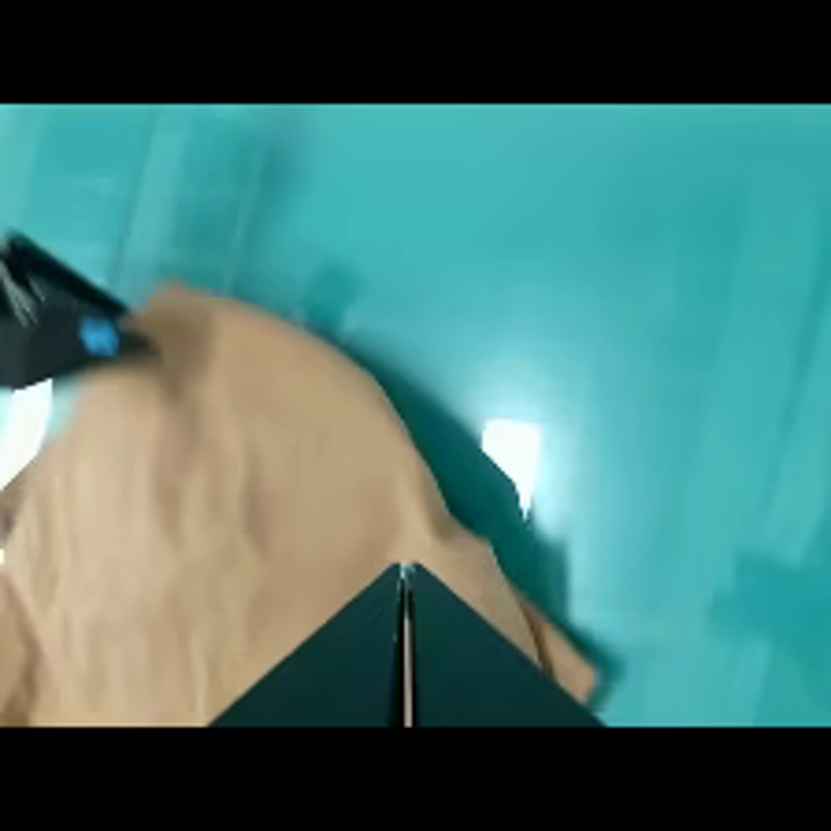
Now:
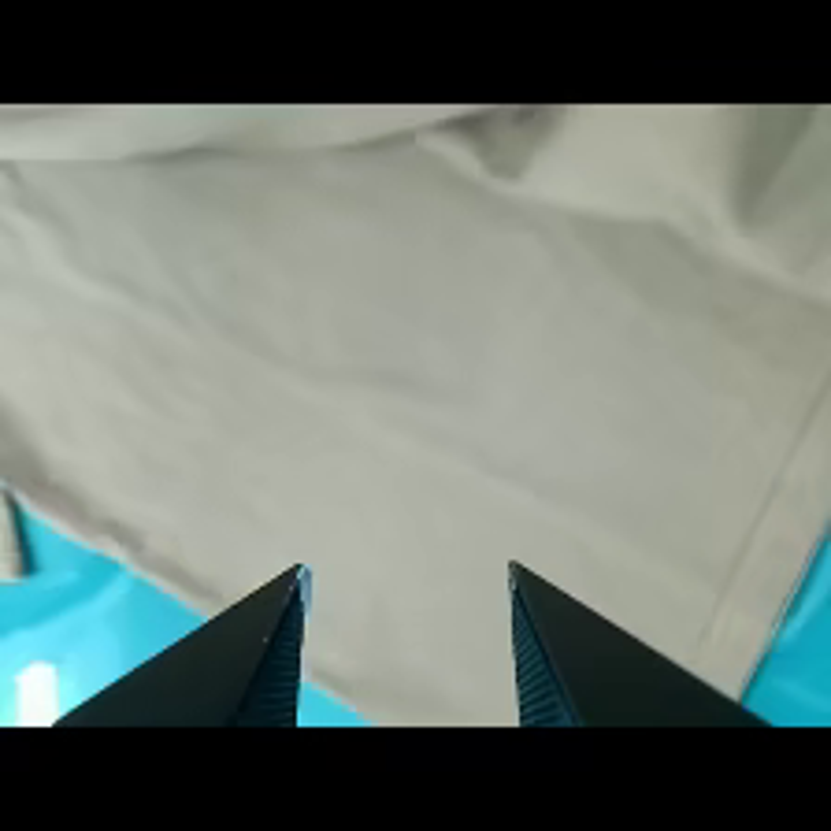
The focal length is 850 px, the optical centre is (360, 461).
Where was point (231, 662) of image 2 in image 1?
on the gripper
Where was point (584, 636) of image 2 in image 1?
on the gripper
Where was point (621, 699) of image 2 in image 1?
on the gripper
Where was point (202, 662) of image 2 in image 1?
on the gripper
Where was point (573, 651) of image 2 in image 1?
on the gripper
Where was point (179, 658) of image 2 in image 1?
on the gripper
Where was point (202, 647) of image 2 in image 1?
on the gripper
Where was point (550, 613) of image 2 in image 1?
on the gripper
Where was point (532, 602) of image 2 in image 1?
on the gripper
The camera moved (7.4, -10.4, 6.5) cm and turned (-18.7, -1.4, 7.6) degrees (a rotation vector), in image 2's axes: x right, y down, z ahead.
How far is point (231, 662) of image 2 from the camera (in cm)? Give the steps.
In image 1: it moves with the camera, so can't triangulate
Depth ≈ 12.2 cm
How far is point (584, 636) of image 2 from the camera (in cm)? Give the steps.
In image 1: it moves with the camera, so can't triangulate
Depth ≈ 13.3 cm
